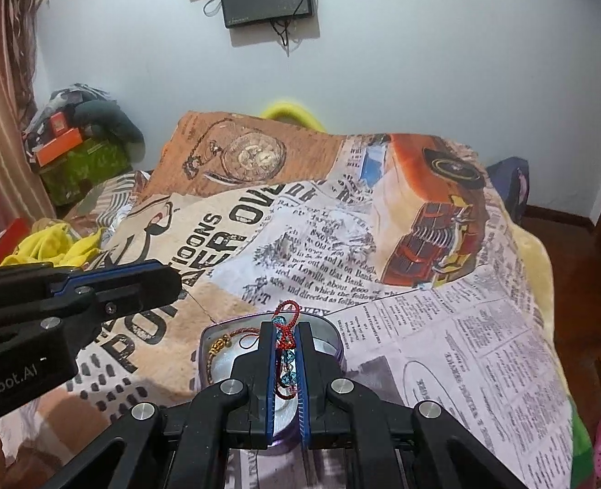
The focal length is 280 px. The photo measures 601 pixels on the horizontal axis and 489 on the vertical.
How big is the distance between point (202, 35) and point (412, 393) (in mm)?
1526

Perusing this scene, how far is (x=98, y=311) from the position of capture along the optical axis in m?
0.078

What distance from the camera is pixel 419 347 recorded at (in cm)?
19.1

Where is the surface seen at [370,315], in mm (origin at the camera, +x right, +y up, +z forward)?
(59, -58, 225)

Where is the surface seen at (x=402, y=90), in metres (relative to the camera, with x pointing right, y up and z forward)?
(0.474, 0.701, 1.096)

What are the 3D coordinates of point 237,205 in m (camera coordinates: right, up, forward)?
(-0.077, 0.048, 0.340)

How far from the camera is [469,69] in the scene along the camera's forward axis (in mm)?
938

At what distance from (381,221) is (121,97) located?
5.559 feet

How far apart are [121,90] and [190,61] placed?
50.1 centimetres

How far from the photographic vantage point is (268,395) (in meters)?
0.075

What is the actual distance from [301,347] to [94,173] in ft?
5.452

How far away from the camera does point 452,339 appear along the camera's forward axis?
0.628 ft

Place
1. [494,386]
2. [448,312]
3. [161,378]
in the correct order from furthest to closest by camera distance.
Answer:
[448,312] > [161,378] > [494,386]

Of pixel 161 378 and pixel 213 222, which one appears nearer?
pixel 161 378

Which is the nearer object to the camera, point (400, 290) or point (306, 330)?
point (306, 330)

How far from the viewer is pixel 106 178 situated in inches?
51.67

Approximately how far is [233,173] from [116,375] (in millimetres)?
419

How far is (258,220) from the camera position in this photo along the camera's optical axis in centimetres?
32.3

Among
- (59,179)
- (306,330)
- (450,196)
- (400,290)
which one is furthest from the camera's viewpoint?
(59,179)

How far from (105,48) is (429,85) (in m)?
1.742

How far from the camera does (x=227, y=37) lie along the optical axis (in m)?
1.048

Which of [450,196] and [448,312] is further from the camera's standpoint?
[450,196]

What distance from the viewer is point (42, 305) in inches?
2.47
